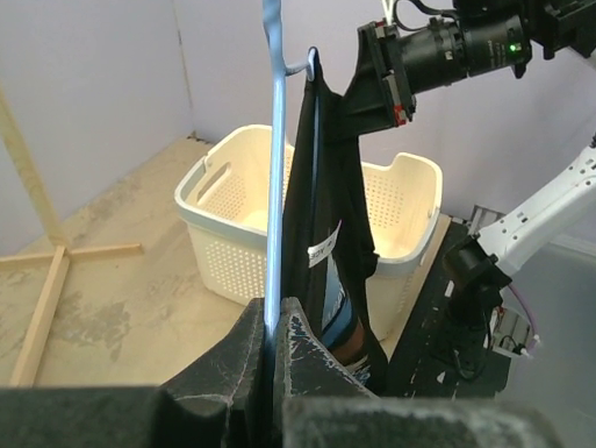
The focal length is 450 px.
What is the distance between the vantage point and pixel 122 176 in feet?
3.40

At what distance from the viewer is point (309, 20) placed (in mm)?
884

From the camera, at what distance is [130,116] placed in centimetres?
100.7

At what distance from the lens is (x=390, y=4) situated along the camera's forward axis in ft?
1.38

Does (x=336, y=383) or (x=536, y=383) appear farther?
(x=536, y=383)

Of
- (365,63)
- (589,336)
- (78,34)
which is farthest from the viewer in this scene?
(78,34)

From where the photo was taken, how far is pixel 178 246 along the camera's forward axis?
2.827 ft

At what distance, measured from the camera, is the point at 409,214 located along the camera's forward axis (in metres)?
0.79

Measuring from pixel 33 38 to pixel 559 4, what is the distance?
0.79m

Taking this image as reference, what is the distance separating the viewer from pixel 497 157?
2.842 ft

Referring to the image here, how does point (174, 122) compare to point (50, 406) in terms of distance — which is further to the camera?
point (174, 122)

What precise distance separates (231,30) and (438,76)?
0.68 metres

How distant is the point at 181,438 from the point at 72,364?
0.73 meters

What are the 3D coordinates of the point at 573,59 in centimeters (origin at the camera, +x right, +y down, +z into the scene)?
(43.8, -26.0, 71.2)

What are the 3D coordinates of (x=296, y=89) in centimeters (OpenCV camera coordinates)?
(-0.2, -29.1, 98.1)

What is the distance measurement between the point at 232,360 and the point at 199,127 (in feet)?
3.85

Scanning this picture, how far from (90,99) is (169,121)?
237 millimetres

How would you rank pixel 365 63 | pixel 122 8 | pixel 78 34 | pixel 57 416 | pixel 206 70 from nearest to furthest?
pixel 57 416 < pixel 365 63 < pixel 78 34 < pixel 122 8 < pixel 206 70

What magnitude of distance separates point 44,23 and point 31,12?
0.03m

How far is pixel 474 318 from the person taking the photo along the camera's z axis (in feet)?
2.23

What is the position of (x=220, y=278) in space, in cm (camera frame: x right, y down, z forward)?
(-12.4, 8.7, 72.2)

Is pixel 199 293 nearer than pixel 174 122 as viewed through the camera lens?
Yes

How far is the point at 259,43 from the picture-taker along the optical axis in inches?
38.10
